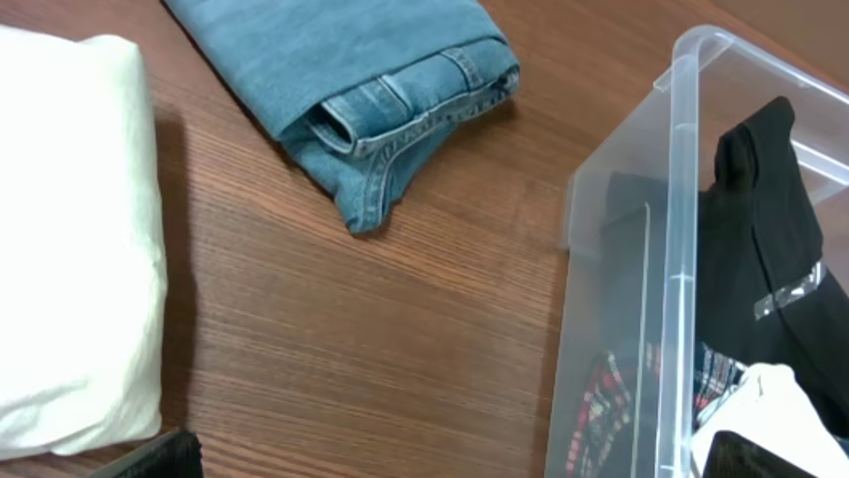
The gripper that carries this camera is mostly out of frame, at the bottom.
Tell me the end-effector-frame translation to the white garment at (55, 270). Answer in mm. 165 mm to the left, 21 mm down and 121 mm forward
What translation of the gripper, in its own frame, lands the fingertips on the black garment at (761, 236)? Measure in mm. 197 mm to the right, 54 mm down and 240 mm forward
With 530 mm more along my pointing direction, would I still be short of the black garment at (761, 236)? no
